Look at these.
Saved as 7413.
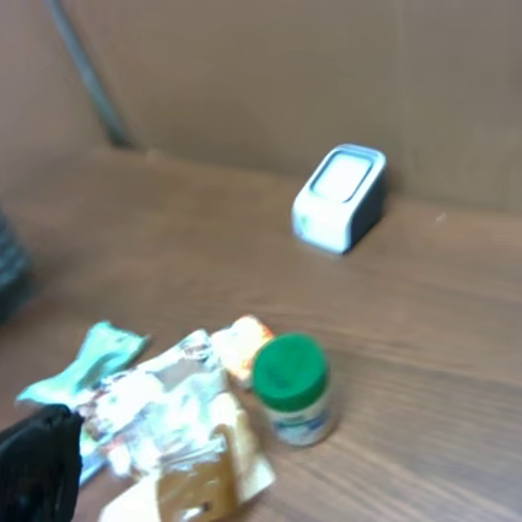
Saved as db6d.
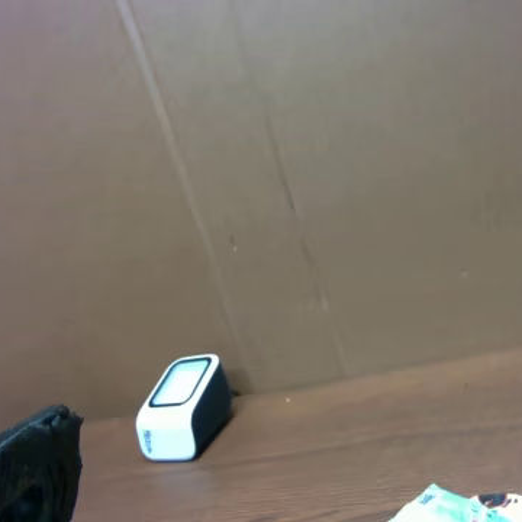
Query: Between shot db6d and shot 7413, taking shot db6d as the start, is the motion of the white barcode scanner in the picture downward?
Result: no
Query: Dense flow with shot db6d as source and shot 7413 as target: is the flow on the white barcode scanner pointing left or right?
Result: right
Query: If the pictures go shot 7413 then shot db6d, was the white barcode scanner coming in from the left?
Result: no
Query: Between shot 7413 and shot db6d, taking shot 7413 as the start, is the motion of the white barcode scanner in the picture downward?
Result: yes
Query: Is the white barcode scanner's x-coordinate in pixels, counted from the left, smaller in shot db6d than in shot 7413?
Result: yes
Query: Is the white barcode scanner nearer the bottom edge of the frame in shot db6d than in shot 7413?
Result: yes
